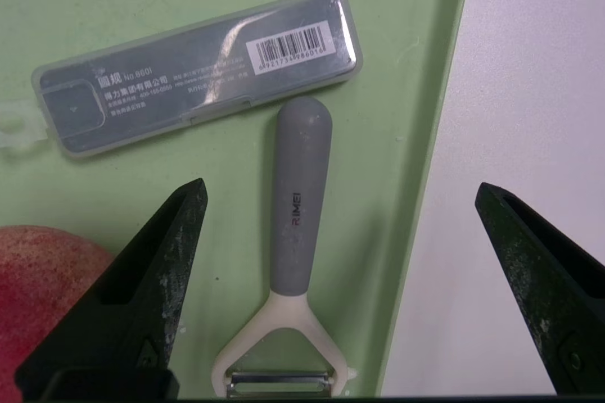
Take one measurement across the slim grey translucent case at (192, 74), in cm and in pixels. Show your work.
Physical size: about 12.6 cm
Opposite edges: (45, 116), (354, 30)
Size in the image = sqrt((354 - 45)^2 + (116 - 30)^2) = 321 px
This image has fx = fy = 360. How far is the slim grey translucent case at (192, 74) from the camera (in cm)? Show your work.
Distance = focal length * physical size / size in the image = 360 * 12.6 / 321 = 14.1 cm
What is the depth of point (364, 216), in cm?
17.5
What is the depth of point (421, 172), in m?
0.165
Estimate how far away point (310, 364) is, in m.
0.183
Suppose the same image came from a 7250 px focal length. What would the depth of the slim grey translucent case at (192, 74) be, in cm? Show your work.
Distance = focal length * physical size / size in the image = 7250 * 12.6 / 321 = 284.6 cm
